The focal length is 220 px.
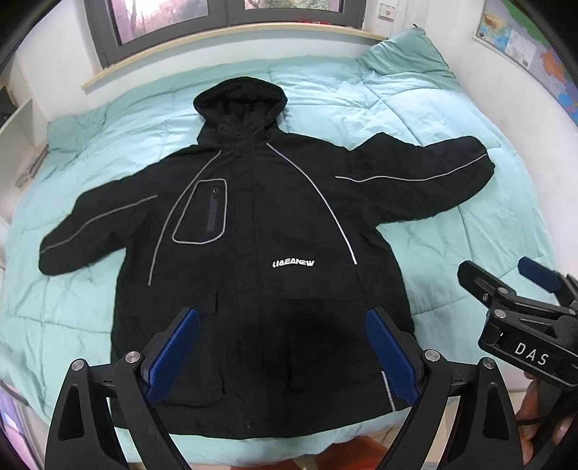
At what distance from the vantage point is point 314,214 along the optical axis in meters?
0.419

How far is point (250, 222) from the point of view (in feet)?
1.355

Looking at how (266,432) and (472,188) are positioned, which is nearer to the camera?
(266,432)

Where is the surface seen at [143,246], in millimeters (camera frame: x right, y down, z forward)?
(-279, 0, 384)

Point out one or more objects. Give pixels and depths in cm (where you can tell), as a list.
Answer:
- quilt [451, 119]: 45.0 cm
- jacket [253, 224]: 41.0 cm
- window [169, 18]

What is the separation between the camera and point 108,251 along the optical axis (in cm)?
38.8

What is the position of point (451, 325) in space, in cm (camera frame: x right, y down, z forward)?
(33.7, 15.9, 34.0)

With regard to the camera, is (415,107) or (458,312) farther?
(415,107)

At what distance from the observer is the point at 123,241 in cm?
38.9

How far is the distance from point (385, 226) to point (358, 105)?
44.6 cm

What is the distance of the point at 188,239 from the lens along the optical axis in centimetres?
39.5

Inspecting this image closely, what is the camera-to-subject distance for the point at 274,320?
0.320 metres

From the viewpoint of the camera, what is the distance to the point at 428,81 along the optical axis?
0.513 m

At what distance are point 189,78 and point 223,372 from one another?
93.8cm

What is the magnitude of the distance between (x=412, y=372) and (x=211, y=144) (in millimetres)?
573

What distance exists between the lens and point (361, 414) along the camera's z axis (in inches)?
10.24

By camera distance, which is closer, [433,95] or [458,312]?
[458,312]

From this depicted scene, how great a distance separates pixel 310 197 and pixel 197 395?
408 millimetres
